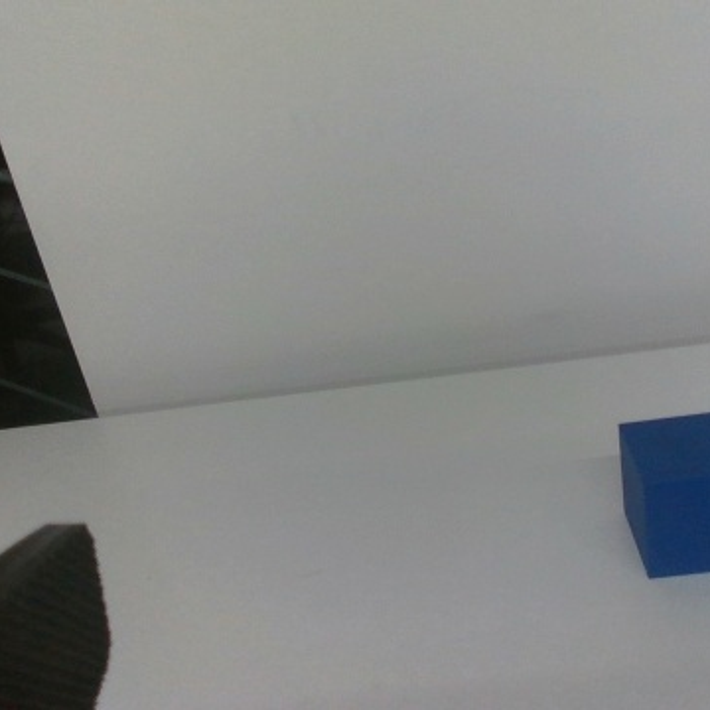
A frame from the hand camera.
[request] Quick one: fingertip distance to the blue cube? Tell me briefly.
[reply] roughly 278 mm
